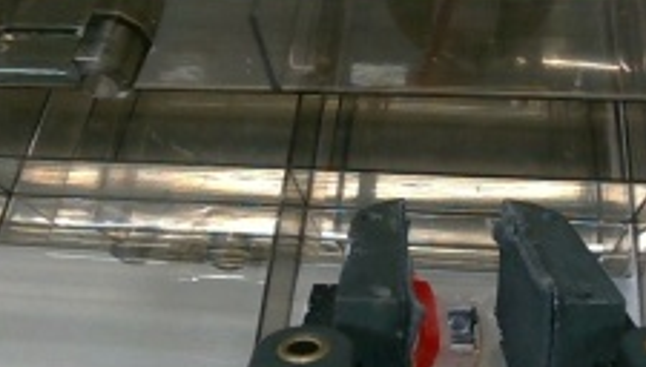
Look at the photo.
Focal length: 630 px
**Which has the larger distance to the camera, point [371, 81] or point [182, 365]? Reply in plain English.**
Point [182, 365] is the farther one.

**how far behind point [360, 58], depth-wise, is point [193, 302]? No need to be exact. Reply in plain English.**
Estimated 0.07 m.

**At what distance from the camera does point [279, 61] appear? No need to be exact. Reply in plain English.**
About 0.11 m.

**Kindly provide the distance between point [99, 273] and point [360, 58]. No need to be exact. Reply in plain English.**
It's about 0.12 m.

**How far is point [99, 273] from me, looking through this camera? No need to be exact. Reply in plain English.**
Maybe 0.19 m.

